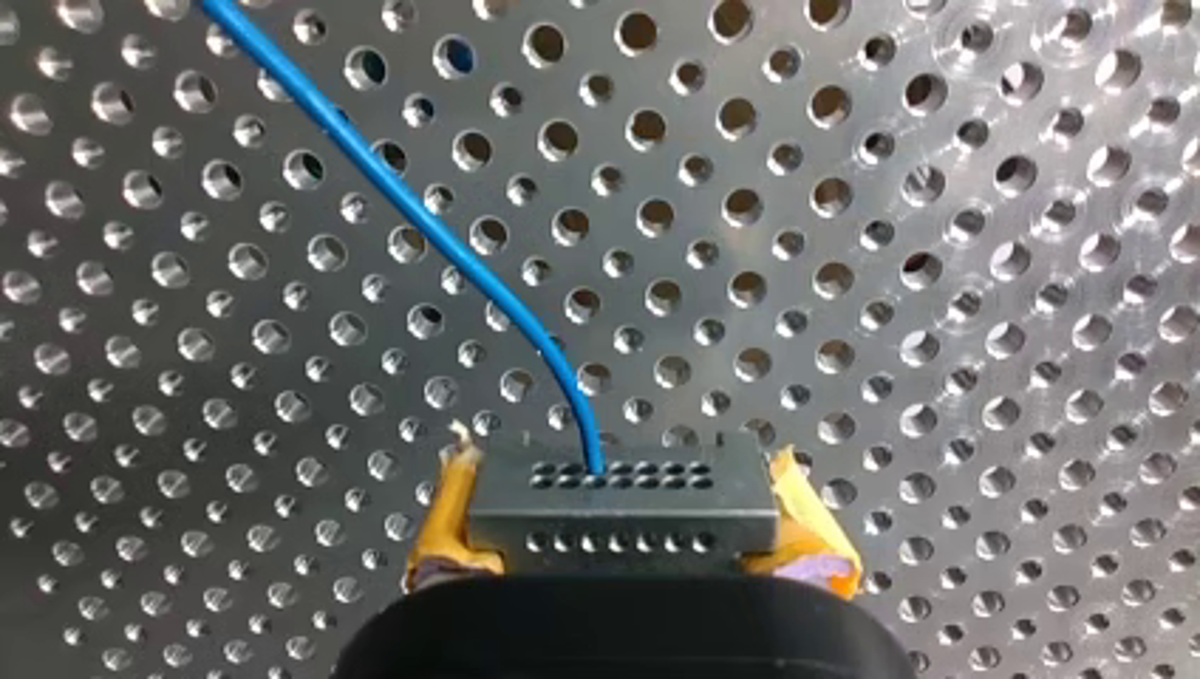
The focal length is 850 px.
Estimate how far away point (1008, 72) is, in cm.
18.9
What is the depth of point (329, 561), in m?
0.246
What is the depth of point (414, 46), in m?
0.187
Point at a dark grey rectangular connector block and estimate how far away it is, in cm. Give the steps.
Location: (677, 513)
Edge pixels: (471, 506), (774, 510)
Apparent size = √((774 - 471)² + (510 - 506)²) = 303 px
Real size ≈ 4.0 cm
Depth = focal length × real size / apparent size = 850 × 4.0 / 303 = 11.2 cm
